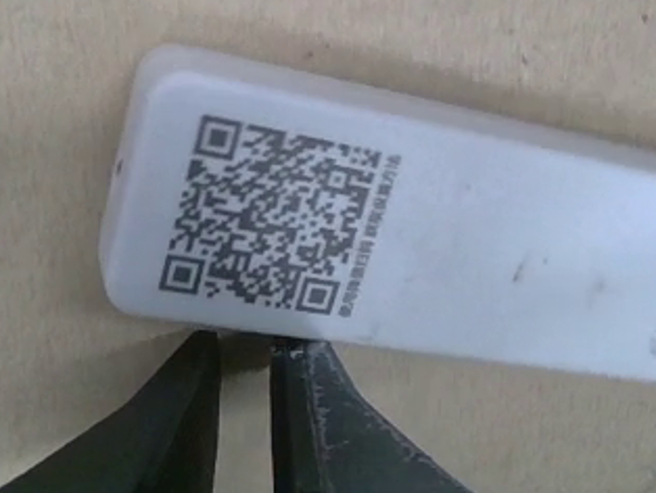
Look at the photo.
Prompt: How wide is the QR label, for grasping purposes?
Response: 0.029 meters

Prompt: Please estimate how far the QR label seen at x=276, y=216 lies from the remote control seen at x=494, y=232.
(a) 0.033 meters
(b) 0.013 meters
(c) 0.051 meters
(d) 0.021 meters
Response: a

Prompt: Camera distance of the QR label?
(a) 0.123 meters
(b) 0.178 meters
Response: a

